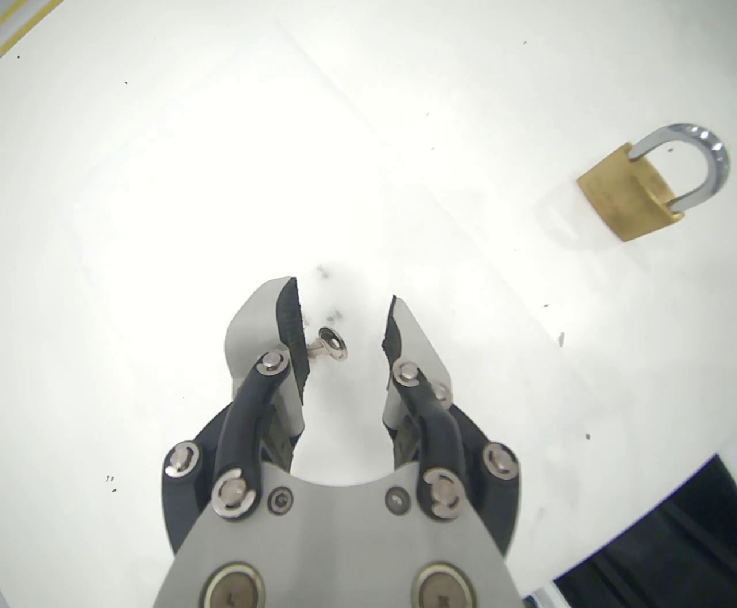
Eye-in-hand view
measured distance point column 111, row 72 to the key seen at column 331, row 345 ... 27 centimeters
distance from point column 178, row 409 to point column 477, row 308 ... 18 centimeters
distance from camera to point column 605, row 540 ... 14 centimeters
